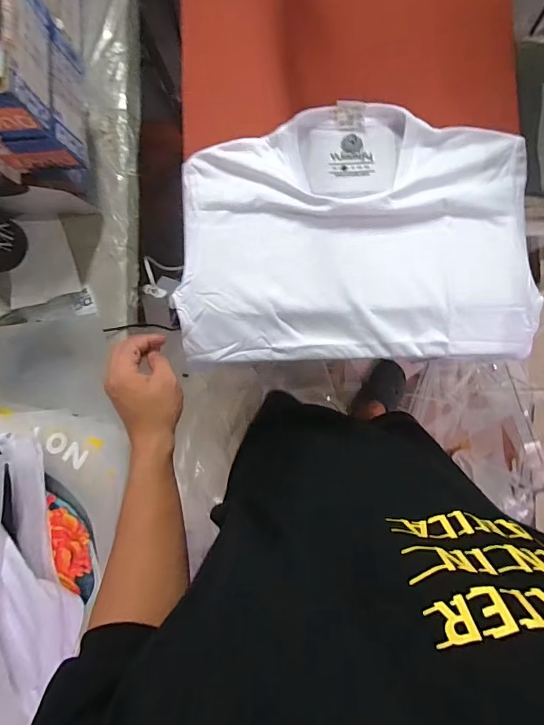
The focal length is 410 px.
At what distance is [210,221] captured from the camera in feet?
1.605

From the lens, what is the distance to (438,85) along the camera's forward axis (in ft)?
1.537

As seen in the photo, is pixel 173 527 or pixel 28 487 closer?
pixel 173 527

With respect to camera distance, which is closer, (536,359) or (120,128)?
(120,128)

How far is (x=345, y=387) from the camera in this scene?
129.9 cm

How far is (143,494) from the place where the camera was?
43.3cm

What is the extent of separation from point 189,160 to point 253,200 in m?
0.088

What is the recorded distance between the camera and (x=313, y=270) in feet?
1.565

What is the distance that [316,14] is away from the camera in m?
0.474

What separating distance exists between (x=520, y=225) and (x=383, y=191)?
165 millimetres

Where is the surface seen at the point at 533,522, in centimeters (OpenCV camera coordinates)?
(83.2, 50.4, 126.1)

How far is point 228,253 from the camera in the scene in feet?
1.600

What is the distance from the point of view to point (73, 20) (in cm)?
61.9

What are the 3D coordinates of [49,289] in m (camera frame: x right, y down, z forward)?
(-0.315, -0.105, 0.612)

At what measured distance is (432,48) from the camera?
45.8 centimetres

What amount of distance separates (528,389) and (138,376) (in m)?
1.263

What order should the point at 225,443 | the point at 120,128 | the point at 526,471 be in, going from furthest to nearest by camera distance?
1. the point at 526,471
2. the point at 225,443
3. the point at 120,128

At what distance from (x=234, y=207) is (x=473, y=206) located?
0.918ft

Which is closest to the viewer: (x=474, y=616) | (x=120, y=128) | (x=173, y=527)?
(x=474, y=616)

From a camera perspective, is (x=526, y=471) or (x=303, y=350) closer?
(x=303, y=350)

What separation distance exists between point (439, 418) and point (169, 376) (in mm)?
1057

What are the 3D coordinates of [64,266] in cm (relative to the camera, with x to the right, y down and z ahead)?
(-30.4, -14.3, 62.9)

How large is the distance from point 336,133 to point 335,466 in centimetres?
49.8
